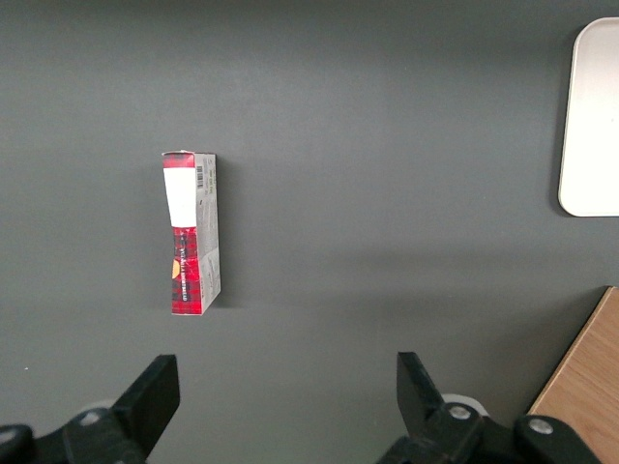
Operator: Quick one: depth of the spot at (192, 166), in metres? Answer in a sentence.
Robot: That's 0.441 m.
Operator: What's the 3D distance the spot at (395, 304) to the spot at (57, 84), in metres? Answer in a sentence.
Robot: My estimate is 0.571 m.
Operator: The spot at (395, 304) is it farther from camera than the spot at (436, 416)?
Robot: yes
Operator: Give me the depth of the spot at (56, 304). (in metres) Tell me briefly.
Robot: Maybe 0.568 m.
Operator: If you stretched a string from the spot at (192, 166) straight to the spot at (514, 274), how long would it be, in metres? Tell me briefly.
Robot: Roughly 0.482 m in a straight line.
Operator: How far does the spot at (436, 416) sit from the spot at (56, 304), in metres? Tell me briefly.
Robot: Straight line: 0.635 m.
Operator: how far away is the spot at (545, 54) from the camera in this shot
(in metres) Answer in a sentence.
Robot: The depth is 0.502 m.
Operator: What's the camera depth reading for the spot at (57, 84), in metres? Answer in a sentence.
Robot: I'd estimate 0.509 m.
